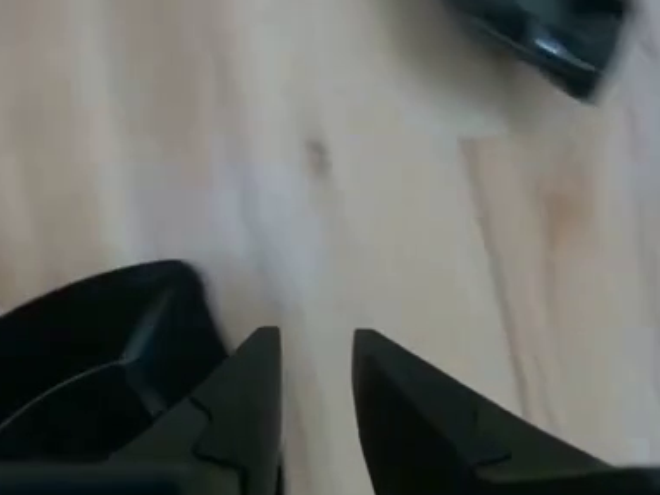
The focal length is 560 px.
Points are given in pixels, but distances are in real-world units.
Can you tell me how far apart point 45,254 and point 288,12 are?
10.4cm

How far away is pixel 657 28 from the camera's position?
249 millimetres

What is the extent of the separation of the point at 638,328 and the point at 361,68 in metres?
0.144

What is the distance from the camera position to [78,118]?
0.473 feet

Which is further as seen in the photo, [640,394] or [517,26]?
[640,394]

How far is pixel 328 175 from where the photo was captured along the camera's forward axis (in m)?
0.175

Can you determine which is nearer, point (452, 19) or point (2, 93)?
point (2, 93)

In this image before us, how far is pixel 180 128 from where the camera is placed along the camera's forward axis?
156 millimetres

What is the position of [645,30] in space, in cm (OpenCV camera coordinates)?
(12.8, -8.9, 24.5)

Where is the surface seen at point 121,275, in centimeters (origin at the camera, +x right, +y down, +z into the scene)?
(-5.5, 0.7, 14.2)

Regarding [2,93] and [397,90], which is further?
[397,90]

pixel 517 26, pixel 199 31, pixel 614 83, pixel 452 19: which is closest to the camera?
pixel 199 31

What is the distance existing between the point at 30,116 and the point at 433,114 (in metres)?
0.127

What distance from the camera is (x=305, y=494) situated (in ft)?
0.527

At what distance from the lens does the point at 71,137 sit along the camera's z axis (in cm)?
14.3

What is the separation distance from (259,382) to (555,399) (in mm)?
156

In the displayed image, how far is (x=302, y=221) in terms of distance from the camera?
0.557 ft

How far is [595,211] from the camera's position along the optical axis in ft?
0.728

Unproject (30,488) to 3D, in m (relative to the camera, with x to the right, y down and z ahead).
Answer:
(-0.019, 0.015, 0.033)

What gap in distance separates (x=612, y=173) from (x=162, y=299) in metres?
0.178

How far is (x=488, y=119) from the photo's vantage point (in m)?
0.205

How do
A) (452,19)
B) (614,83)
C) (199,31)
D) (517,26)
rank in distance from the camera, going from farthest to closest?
(614,83), (452,19), (517,26), (199,31)
